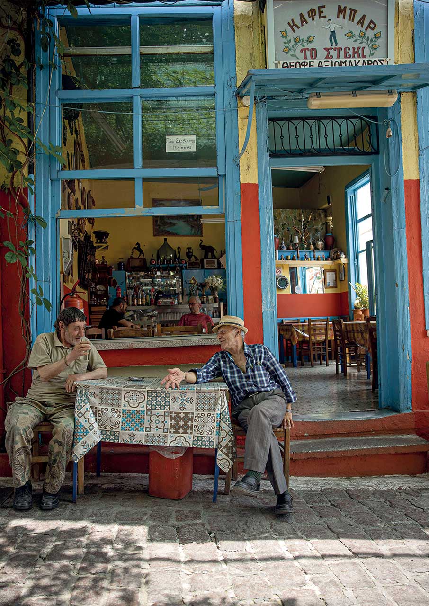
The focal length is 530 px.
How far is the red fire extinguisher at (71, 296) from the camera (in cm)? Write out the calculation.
Edge pixels: (77, 279), (77, 308)
Actual size ≈ 30.8 cm
Size in the image = 308 - 279 = 29 px
Distance from the camera = focal length * actual size / size in the image = 530 * 30.8 / 29 = 562.9 cm
